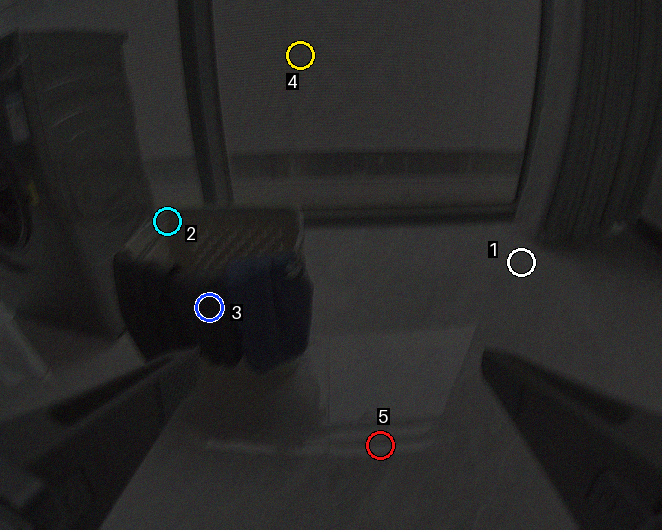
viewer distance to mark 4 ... 101.0 centimetres
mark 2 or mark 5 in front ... mark 5
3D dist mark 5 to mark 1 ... 88.6 centimetres
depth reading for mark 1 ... 108.8 centimetres
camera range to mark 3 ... 53.7 centimetres
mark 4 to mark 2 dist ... 82.7 centimetres
